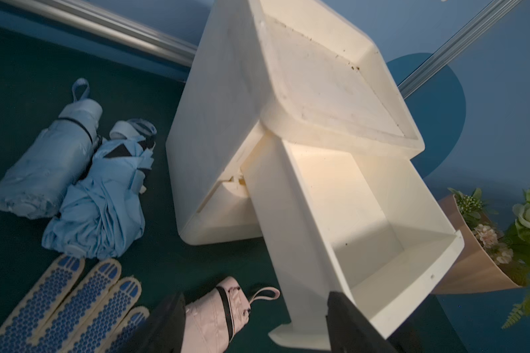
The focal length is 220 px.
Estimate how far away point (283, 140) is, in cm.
17.5
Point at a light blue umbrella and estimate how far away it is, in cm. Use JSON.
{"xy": [28, 194], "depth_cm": 21.5}
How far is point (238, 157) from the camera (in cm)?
20.4
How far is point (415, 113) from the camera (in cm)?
69.8
